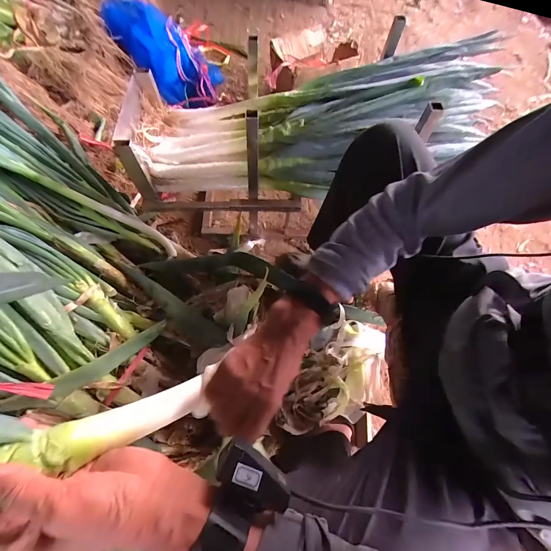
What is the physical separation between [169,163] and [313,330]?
57.8cm

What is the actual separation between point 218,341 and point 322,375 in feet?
0.89

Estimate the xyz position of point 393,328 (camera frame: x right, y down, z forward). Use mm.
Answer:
(245, 109, 576)

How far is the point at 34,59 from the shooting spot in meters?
0.83

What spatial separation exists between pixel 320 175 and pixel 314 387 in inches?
20.13

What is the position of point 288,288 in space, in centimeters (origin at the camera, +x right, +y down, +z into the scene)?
(3.8, 3.8, 78.7)

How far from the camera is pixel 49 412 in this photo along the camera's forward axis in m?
0.52

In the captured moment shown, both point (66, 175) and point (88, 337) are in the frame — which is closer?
point (88, 337)

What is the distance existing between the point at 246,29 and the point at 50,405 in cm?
177.1

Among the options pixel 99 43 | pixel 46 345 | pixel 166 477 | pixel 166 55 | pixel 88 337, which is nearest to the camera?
pixel 166 477

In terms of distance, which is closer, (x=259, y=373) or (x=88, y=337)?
(x=259, y=373)

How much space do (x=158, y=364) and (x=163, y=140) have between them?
56.1 centimetres

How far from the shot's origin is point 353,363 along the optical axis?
712 mm

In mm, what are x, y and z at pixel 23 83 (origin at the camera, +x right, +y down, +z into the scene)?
(-714, -544, 784)

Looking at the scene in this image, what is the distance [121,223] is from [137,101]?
0.32m

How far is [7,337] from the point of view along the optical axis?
0.49m

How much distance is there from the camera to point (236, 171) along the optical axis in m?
0.69

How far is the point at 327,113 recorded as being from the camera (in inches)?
25.25

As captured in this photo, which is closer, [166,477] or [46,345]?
[166,477]

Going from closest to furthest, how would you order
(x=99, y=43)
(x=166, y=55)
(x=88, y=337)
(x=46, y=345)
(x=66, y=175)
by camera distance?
(x=46, y=345)
(x=88, y=337)
(x=66, y=175)
(x=99, y=43)
(x=166, y=55)

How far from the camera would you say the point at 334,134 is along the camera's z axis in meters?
0.63

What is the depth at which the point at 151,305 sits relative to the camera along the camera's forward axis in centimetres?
72.5

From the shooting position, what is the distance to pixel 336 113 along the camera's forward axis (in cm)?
63.3
